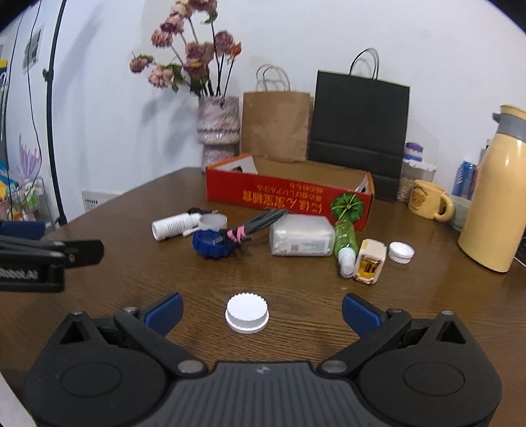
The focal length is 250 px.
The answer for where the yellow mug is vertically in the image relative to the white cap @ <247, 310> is up.
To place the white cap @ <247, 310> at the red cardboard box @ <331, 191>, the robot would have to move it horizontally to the right in the image.
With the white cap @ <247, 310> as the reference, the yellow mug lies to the right in the picture.
